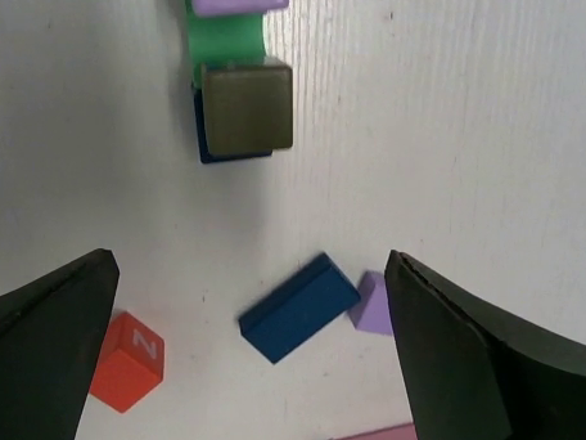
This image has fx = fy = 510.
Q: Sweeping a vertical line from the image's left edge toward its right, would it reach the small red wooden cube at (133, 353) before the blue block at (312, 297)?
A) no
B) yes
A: B
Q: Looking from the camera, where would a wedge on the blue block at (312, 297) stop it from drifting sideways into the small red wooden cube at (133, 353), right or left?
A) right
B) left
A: B
